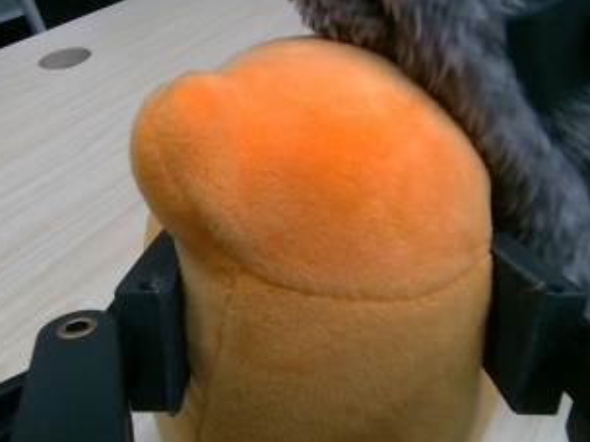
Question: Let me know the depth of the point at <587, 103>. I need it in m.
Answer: Close to 0.093 m.

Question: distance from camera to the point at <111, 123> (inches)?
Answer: It's about 12.7 in away.

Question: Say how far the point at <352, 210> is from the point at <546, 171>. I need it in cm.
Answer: ~5.6 cm

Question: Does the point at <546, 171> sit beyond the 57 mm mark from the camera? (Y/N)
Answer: Y

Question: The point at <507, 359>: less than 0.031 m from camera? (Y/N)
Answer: N

